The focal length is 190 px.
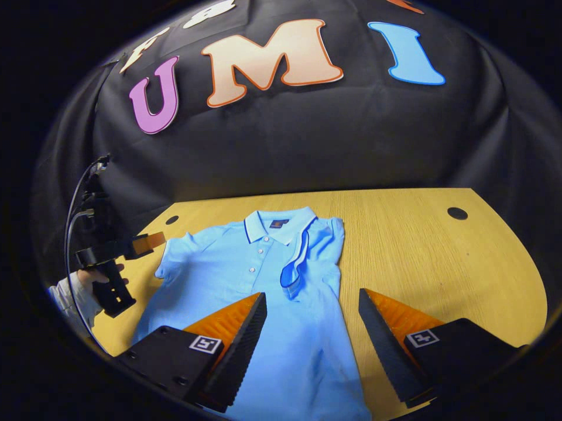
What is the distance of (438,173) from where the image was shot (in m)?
0.398

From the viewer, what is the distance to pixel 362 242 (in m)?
0.308

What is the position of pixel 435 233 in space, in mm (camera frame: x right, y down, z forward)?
(297, 49, 270)

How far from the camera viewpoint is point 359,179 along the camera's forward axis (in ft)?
1.532

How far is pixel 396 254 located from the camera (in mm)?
263

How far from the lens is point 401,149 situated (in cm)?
38.6

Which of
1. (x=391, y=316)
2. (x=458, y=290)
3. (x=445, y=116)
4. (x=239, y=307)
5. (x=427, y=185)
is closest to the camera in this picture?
(x=391, y=316)

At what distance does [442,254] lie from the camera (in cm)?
22.5

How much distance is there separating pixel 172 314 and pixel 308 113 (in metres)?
0.551

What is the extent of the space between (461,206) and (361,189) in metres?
0.289

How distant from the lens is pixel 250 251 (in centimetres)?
34.8

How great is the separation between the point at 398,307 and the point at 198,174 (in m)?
0.613

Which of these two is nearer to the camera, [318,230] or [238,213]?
[318,230]

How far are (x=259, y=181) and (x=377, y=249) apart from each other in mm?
377

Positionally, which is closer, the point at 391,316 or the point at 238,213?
the point at 391,316

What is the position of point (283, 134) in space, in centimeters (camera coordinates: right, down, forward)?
(0.1, -21.2, 43.0)

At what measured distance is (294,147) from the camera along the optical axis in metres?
0.447

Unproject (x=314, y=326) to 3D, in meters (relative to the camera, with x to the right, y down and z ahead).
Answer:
(0.036, 0.170, 0.196)

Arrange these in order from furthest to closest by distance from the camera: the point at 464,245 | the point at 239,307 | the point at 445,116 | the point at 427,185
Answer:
the point at 427,185
the point at 445,116
the point at 464,245
the point at 239,307

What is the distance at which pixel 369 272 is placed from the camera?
0.250 metres

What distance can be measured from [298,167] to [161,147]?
450 millimetres

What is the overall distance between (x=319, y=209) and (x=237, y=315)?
14.29 inches
